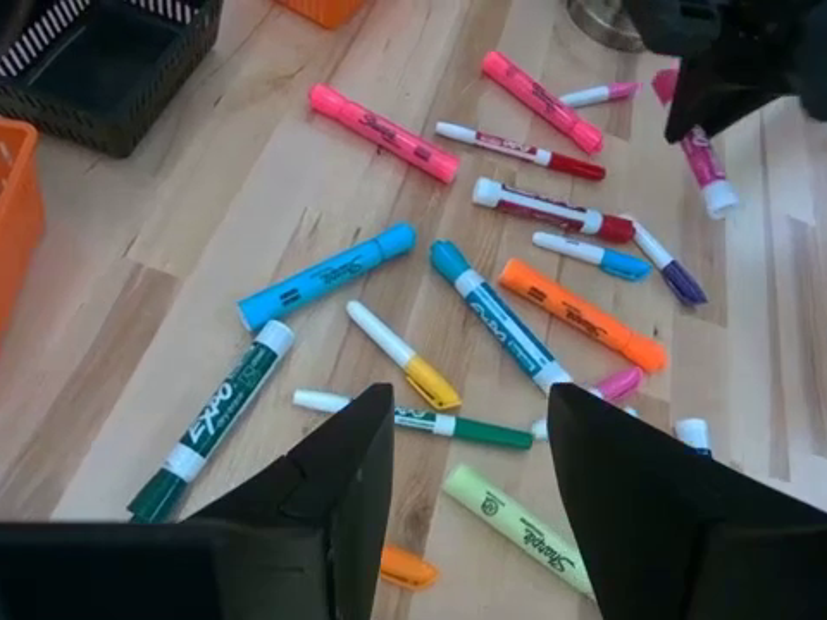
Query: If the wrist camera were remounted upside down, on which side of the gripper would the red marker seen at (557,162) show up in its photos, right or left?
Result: left
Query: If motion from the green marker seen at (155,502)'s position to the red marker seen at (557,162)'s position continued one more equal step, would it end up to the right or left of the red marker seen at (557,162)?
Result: right
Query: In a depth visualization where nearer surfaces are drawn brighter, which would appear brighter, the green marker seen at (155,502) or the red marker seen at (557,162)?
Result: the green marker
